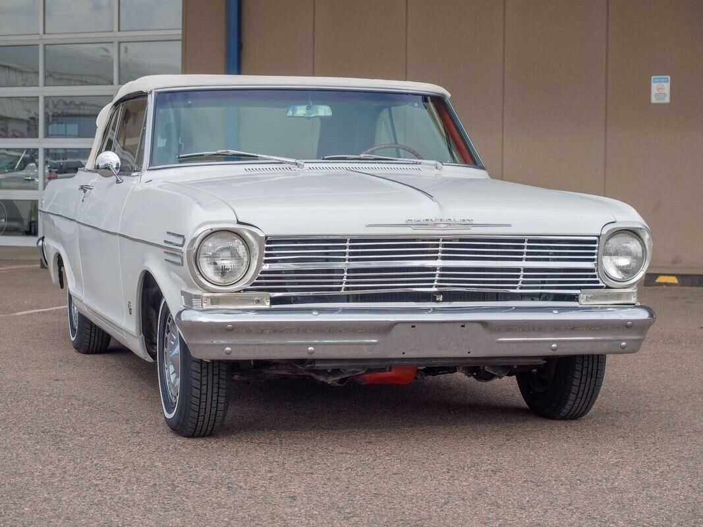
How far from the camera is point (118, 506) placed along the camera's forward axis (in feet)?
11.6

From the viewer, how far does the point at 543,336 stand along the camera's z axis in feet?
14.0

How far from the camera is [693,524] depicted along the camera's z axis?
342 cm

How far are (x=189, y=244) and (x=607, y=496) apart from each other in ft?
5.84

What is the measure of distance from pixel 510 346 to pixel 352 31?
10.6 metres

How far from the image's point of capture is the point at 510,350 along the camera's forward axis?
425cm

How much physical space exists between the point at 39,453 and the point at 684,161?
36.4ft

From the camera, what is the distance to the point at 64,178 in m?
7.00

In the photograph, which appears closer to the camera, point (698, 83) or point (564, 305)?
point (564, 305)

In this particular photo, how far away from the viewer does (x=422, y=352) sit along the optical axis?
4164mm

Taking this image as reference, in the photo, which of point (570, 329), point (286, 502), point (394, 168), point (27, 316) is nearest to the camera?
point (286, 502)

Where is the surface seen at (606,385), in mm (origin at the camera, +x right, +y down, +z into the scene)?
(1421, 677, 5918)

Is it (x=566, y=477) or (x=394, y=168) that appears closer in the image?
(x=566, y=477)

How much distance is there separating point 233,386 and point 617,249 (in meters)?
2.31

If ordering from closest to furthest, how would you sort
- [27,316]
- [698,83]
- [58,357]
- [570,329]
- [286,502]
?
[286,502]
[570,329]
[58,357]
[27,316]
[698,83]

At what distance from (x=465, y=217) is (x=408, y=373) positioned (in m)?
0.73

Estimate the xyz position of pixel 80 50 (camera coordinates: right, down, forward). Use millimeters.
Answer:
(-4239, -3336, 16625)

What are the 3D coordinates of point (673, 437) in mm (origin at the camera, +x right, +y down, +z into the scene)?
(1403, 759, 4625)

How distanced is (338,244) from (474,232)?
55 cm

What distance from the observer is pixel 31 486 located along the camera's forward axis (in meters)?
3.77

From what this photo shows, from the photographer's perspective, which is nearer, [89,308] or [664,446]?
[664,446]

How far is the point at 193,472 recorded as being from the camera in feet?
13.0

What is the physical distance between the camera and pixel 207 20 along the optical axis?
14516 mm
